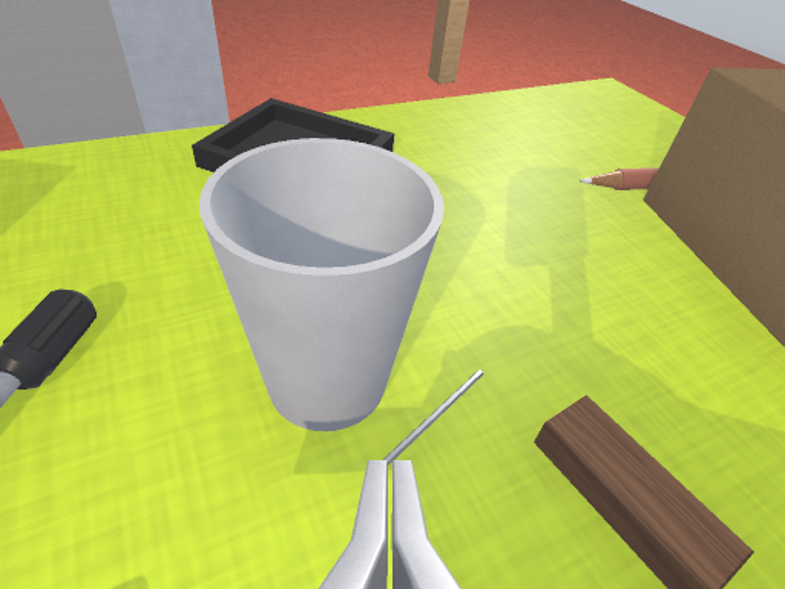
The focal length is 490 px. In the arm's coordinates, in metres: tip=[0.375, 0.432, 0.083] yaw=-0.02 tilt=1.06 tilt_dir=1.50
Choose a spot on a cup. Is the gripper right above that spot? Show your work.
Cup: at (325, 312)
Where the gripper would land if lowered vertically: (373, 585)
Error right in the image ≈ -0.018 m
Error up in the image ≈ 0.046 m
Image right, in the arm's axes = (cos(yaw), sin(yaw)) = (cos(-0.02), sin(-0.02)) = (1.000, -0.020)
Image up, in the arm's axes = (-sin(yaw), cos(yaw)) = (0.020, 1.000)
Move = error right * image right + error up * image up = -0.018 * (1.000, -0.020) + 0.046 * (0.020, 1.000) = (-0.017, 0.046) m
New position = tip + move = (0.375, 0.432) + (-0.017, 0.046) = (0.358, 0.478) m
Distance to move = sqrt((-0.017)^2 + 0.046^2) = 0.049 m
Lined up (within 0.02 m)? 0.049 >= 0.02, so no
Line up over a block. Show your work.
Block: at (641, 500)
Where the gripper would land if lowered vertically: (373, 585)
Error right in the image ≈ 0.091 m
Error up in the image ≈ 0.023 m
Image right, in the arm's axes = (cos(yaw), sin(yaw)) = (cos(-0.02), sin(-0.02)) = (1.000, -0.020)
Image up, in the arm's axes = (-sin(yaw), cos(yaw)) = (0.020, 1.000)
Move = error right * image right + error up * image up = 0.091 * (1.000, -0.020) + 0.023 * (0.020, 1.000) = (0.091, 0.021) m
New position = tip + move = (0.375, 0.432) + (0.091, 0.021) = (0.466, 0.453) m
Distance to move = sqrt(0.091^2 + 0.021^2) = 0.093 m
Lined up to begin with (within 0.02 m)? 0.093 >= 0.02, so no
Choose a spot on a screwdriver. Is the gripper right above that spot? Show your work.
Screwdriver: at (43, 341)
Where the gripper would land if lowered vertically: (373, 585)
Error right in the image ≈ -0.132 m
Error up in the image ≈ 0.078 m
Image right, in the arm's axes = (cos(yaw), sin(yaw)) = (cos(-0.02), sin(-0.02)) = (1.000, -0.020)
Image up, in the arm's axes = (-sin(yaw), cos(yaw)) = (0.020, 1.000)
Move = error right * image right + error up * image up = -0.132 * (1.000, -0.020) + 0.078 * (0.020, 1.000) = (-0.130, 0.081) m
New position = tip + move = (0.375, 0.432) + (-0.130, 0.081) = (0.245, 0.513) m
Distance to move = sqrt((-0.130)^2 + 0.081^2) = 0.153 m
Lined up (within 0.02 m)? 0.153 >= 0.02, so no
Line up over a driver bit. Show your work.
Driver bit: at (433, 417)
Where the gripper would land if lowered vertically: (373, 585)
Error right in the image ≈ 0.023 m
Error up in the image ≈ 0.060 m
Image right, in the arm's axes = (cos(yaw), sin(yaw)) = (cos(-0.02), sin(-0.02)) = (1.000, -0.020)
Image up, in the arm's axes = (-sin(yaw), cos(yaw)) = (0.020, 1.000)
Move = error right * image right + error up * image up = 0.023 * (1.000, -0.020) + 0.060 * (0.020, 1.000) = (0.024, 0.060) m
New position = tip + move = (0.375, 0.432) + (0.024, 0.060) = (0.399, 0.492) m
Distance to move = sqrt(0.024^2 + 0.060^2) = 0.065 m
Lined up to begin with (within 0.02 m)? 0.065 >= 0.02, so no
